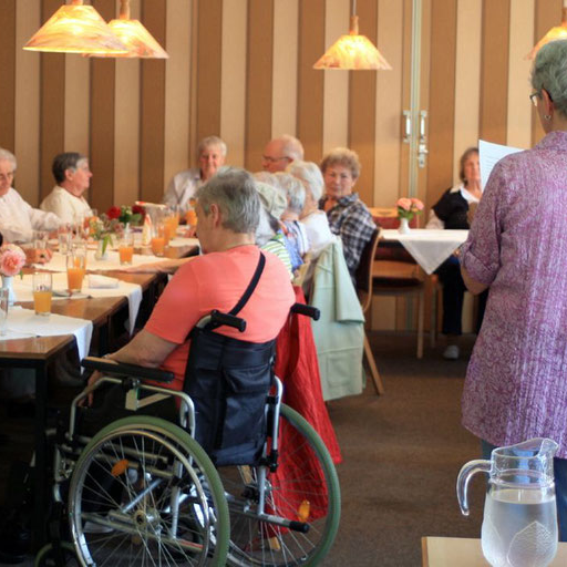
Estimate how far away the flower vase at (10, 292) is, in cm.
427.7
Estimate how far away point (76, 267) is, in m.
4.500
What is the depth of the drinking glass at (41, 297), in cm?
391.0
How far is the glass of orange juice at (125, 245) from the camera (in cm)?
552.0
